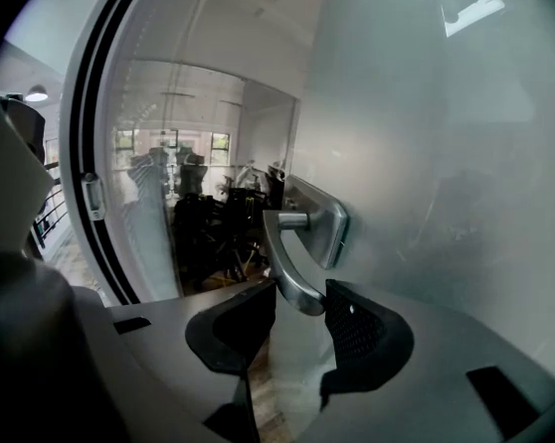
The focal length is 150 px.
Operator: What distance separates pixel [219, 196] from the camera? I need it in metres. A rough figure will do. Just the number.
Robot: 2.89
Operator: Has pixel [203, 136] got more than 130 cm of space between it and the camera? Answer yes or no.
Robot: yes
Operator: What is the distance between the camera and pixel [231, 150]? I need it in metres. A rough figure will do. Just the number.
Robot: 2.60
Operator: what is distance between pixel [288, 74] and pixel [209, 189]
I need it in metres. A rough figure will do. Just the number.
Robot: 2.77
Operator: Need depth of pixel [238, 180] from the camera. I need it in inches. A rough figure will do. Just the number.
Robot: 116
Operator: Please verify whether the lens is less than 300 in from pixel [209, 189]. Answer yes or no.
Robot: yes
